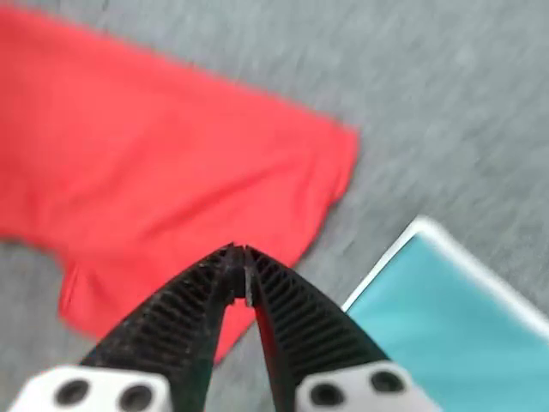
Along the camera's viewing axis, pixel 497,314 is 0.282 metres out.
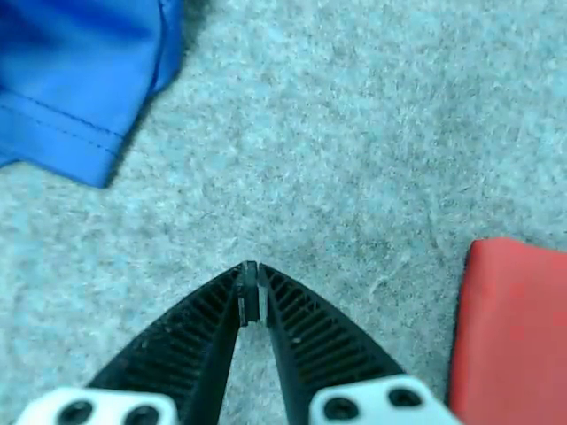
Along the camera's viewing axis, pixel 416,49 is 0.147 metres out.
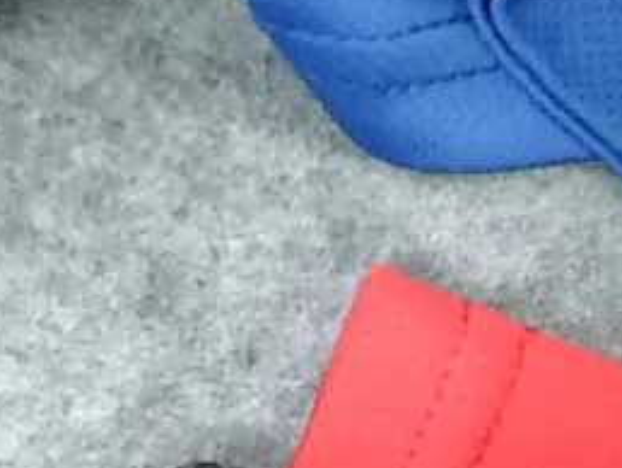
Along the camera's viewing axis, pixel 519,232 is 0.126 metres out.
